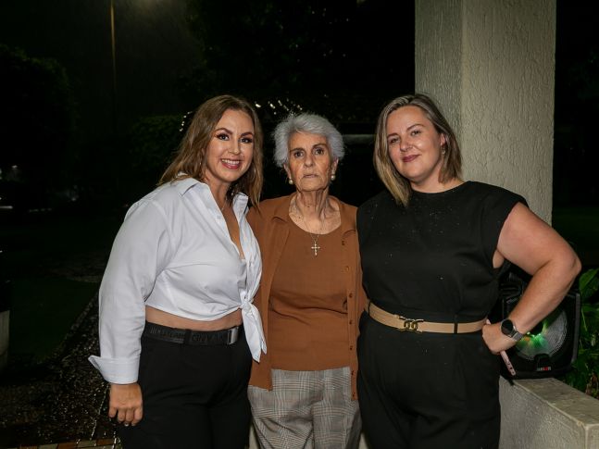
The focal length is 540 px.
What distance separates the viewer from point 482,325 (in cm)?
227

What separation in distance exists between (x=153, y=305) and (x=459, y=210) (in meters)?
1.32

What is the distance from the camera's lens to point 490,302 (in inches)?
88.3

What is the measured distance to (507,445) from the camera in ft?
9.50

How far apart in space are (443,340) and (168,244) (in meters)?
1.19

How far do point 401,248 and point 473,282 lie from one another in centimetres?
32

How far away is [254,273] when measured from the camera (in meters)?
2.56

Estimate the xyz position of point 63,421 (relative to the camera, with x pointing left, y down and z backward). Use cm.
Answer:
(199, 167, -463)

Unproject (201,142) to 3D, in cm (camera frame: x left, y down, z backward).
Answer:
(45, -38, -250)

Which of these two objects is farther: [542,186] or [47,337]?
[47,337]

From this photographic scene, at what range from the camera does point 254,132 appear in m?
2.63

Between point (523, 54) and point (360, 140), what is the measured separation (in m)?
2.51

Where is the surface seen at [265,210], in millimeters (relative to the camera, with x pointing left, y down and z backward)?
(185, -75, -2939)

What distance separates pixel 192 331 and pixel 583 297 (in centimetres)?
278

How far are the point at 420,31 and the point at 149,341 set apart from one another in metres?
2.52

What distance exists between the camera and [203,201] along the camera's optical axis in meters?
2.37

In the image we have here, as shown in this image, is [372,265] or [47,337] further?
[47,337]

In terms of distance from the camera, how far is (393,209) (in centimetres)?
246

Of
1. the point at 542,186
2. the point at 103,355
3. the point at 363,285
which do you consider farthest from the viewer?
the point at 542,186

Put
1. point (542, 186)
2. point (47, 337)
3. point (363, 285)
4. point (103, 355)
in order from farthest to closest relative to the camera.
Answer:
point (47, 337) → point (542, 186) → point (363, 285) → point (103, 355)

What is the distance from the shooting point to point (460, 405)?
2192mm

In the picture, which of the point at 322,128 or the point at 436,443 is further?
the point at 322,128

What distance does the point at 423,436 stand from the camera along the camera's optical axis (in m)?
2.23
